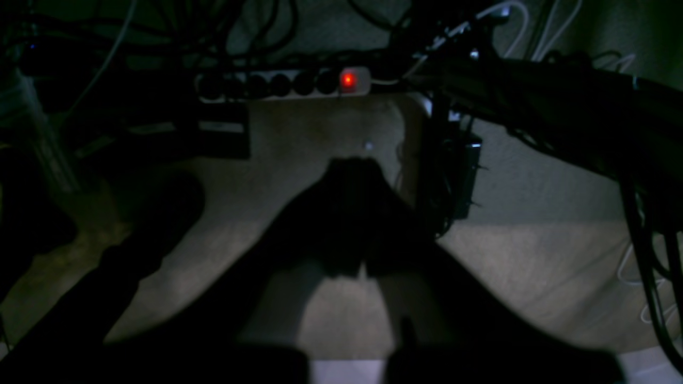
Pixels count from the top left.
Prompt: How far away does the red light at [348, 80] sit from the point where this was shot? (in cm) Leave out the unit.
Response: 50.3

Prompt: How far does the camera sit from the spot at pixel [241, 58]? (in cm) Leave out the unit.
Response: 56.2

Prompt: Distance, the spot at pixel [520, 129] to the red light at [348, 80]? (in cm) Leave out the unit.
Response: 30.0

